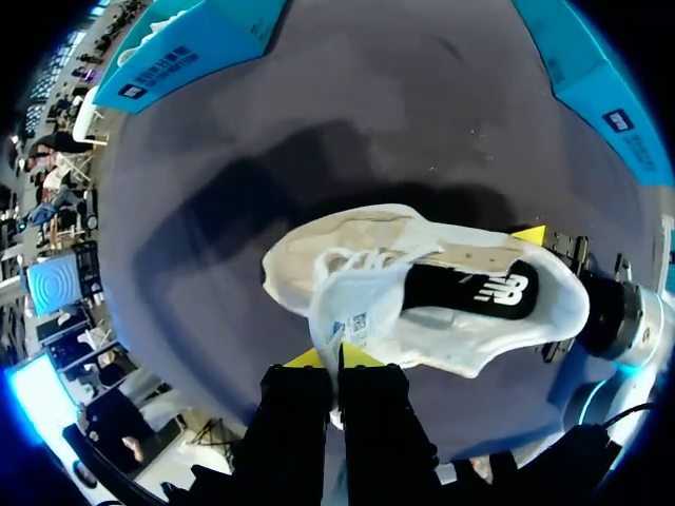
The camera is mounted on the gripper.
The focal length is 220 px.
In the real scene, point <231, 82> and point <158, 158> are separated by 17.8 centimetres, point to point.
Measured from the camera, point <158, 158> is 26.0 centimetres away.
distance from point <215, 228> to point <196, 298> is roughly 11.7 centimetres
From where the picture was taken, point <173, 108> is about 23.9 centimetres away.
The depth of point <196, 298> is 28.3 centimetres.
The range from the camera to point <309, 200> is 22.3 centimetres.
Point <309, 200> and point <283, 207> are 3.0 centimetres apart.
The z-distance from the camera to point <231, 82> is 21.3 centimetres.
